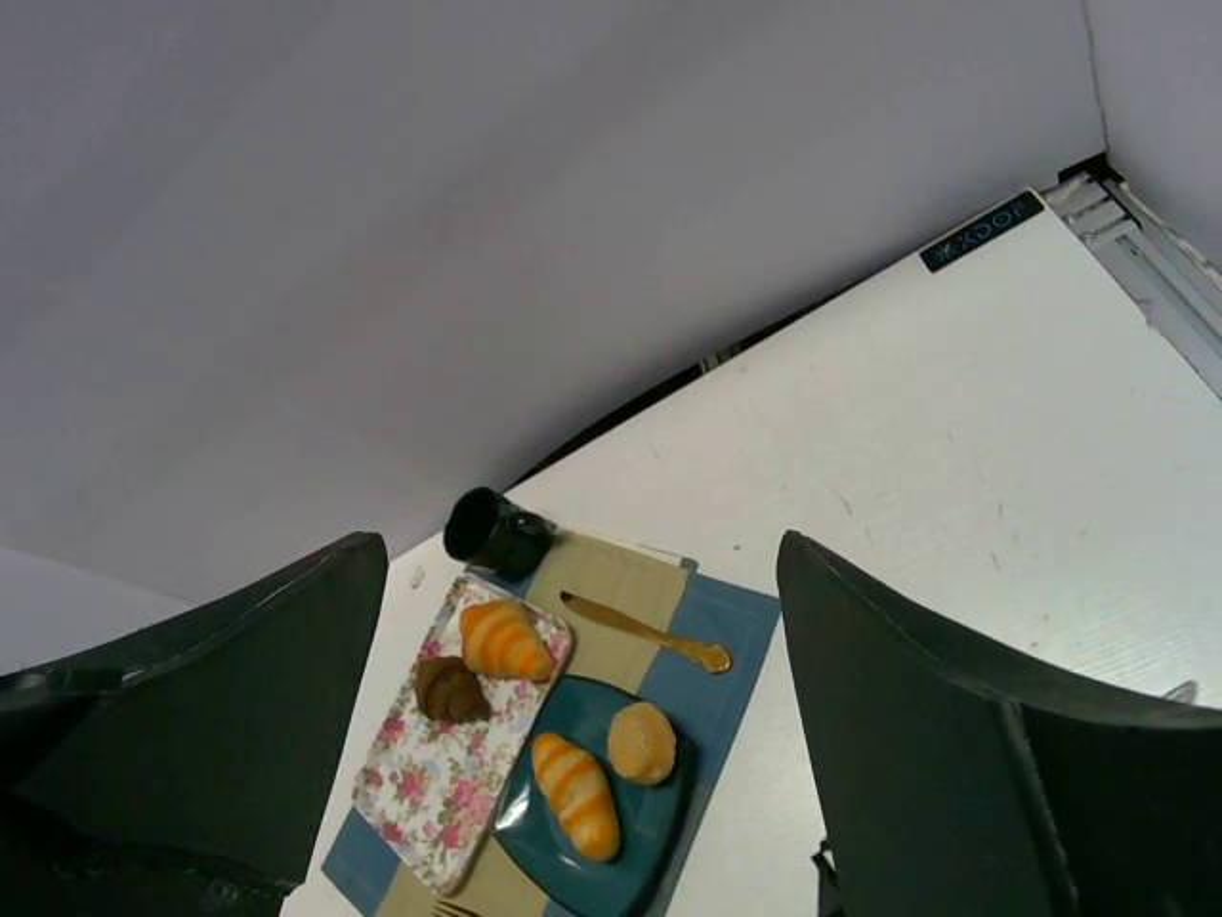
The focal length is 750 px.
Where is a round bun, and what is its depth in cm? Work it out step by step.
Location: (642, 736)
Endpoints: (641, 702), (641, 784)
Span in the image = 784 - 702 = 82 px
Actual span ≈ 6.7 cm
Depth = focal length × actual span / span in the image = 750 × 6.7 / 82 = 61.3 cm
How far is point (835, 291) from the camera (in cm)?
80.2
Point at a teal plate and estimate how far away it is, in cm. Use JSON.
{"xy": [596, 889], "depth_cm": 63.7}
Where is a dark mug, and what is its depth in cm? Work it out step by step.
Location: (493, 535)
Endpoints: (451, 512), (539, 561)
Span in the image = √((539 - 451)² + (561 - 512)²) = 101 px
Actual span ≈ 11.7 cm
Depth = focal length × actual span / span in the image = 750 × 11.7 / 101 = 86.9 cm
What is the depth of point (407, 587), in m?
1.002
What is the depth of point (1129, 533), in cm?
53.4
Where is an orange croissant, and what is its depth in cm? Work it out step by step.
Location: (503, 648)
Endpoints: (507, 600), (507, 677)
Span in the image = 677 - 600 = 77 px
Actual span ≈ 8.2 cm
Depth = focal length × actual span / span in the image = 750 × 8.2 / 77 = 79.9 cm
